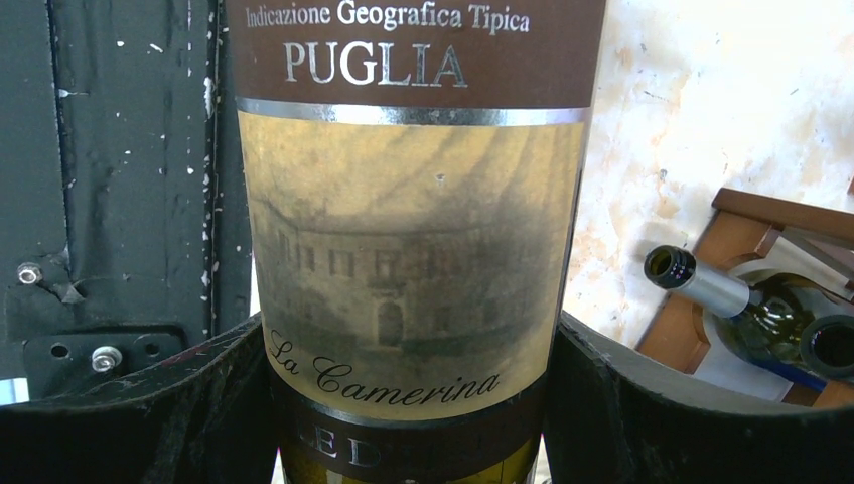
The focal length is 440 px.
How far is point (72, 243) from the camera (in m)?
0.209
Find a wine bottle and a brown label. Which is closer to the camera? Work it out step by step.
Wine bottle: pixel (784, 322), depth ≈ 28.6 cm
Brown label: pixel (378, 52), depth ≈ 6.0 cm
Depths: 6.0 < 28.6
Closer: brown label
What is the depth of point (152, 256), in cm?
22.3
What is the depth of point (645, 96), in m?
0.279
